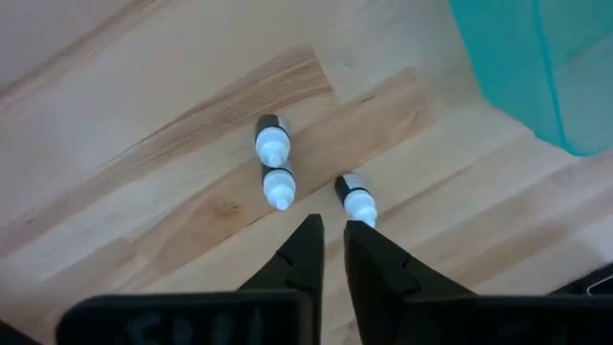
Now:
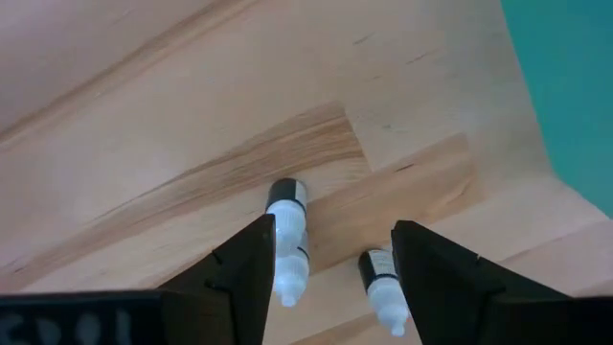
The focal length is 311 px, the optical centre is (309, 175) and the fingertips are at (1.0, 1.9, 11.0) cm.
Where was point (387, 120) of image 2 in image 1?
[349, 58]
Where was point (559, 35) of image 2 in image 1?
out of view
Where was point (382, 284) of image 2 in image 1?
[355, 194]
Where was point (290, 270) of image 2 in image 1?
[280, 184]
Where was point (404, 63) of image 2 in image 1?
[358, 9]
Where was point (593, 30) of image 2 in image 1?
out of view
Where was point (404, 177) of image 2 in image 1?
[367, 108]
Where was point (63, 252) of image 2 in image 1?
[71, 201]
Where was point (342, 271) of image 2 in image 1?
[322, 196]
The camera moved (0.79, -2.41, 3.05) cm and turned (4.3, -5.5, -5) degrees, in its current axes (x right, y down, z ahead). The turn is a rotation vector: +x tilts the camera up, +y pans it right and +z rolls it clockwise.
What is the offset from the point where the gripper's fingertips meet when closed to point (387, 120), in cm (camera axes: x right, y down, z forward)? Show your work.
Same point in image 1: (349, 58)
Lens distortion: small
With the camera's turn undone = (349, 58) rotated by (-4.3, 5.5, 5) degrees = (387, 87)
Shift in y = 87 − 120 = -33 px
Pixels from centre = 87 − 175 = -88 px
Depth = (focal length × move down − pixels from centre × move ahead) ÷ shift = (311 × (-2.41) − (-88) × 3.05) ÷ (-33) = (-749.51 − (-268.4)) ÷ (-33) = -481.11 ÷ (-33) = 14.6 cm
Right of the camera = (x − centre x) × depth ÷ focal length = (387 − 309) × 14.6 ÷ 311 = 3.7 cm
Down from the camera = (y − centre y) × depth ÷ focal length = (120 − 175) × 14.6 ÷ 311 = -2.6 cm
Offset = (right, down, depth) − fingertips = (3.7, -2.6, 14.6) − (1.0, 1.9, 11.0) = (2.7, -4.5, 3.6) cm
Would closing now pinch that exact spot? no
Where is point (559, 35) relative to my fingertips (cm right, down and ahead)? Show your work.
Same point in image 1: out of view, so can't triangulate
Depth by eye ≈ 10.8 cm
Right of the camera = (x − centre x) × depth ÷ focal length = (559 − 309) × 10.8 ÷ 311 = 8.7 cm
Down from the camera = (y − centre y) × depth ÷ focal length = (35 − 175) × 10.8 ÷ 311 = -4.9 cm
Offset = (right, down, depth) − fingertips = (8.7, -4.9, 10.8) − (1.0, 1.9, 11.0) = (7.7, -6.8, -0.2) cm
Would closing now pinch that exact spot? no
